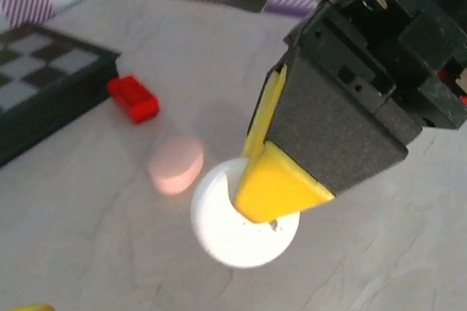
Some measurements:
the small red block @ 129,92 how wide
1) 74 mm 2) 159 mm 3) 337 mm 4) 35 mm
4)
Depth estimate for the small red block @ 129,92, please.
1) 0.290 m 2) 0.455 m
2)
